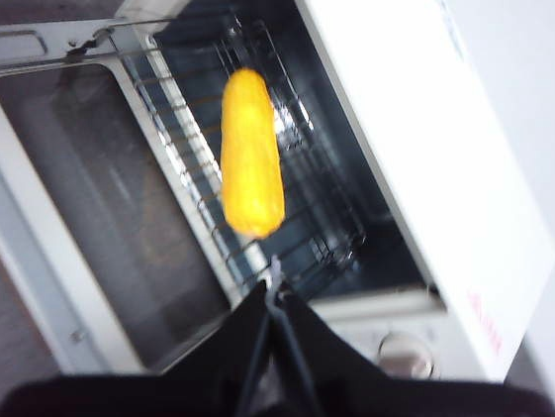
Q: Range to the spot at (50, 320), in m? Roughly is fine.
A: 0.27 m
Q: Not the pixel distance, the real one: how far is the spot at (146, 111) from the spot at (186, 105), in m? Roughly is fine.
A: 0.04 m
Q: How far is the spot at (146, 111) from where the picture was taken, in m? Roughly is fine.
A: 0.38 m
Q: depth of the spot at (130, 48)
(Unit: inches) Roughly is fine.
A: 15 in
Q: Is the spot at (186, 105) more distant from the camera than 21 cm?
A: yep
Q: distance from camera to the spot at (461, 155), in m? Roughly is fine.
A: 0.33 m
